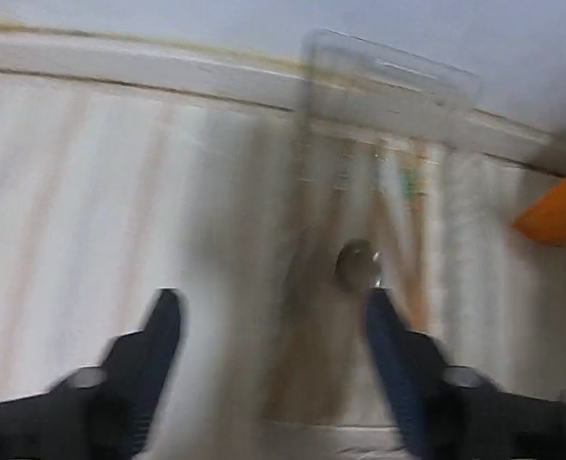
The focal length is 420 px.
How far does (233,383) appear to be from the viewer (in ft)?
0.916

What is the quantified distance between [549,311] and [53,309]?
44.1 centimetres

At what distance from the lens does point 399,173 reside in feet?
1.191

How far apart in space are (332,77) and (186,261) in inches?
7.63

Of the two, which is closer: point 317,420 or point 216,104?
point 317,420

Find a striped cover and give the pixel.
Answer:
[51,244]

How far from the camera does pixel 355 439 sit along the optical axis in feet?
0.920

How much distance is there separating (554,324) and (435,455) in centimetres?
36.8

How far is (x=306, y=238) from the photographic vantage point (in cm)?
32.5

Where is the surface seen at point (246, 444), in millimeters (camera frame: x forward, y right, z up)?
(266, -24, -152)

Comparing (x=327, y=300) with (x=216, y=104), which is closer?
(x=327, y=300)

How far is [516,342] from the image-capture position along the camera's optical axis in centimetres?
33.1

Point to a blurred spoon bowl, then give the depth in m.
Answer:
[356, 264], 0.326 m

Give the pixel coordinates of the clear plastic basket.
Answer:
(380, 68)

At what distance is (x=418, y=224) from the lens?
1.148 ft

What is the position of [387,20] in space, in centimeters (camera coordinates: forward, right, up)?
(27.9, 8.1, 15.7)

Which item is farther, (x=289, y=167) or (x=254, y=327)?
(x=289, y=167)

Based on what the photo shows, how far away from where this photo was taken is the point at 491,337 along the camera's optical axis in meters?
0.329

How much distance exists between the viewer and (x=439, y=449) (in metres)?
0.073

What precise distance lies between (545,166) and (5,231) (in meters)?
0.543
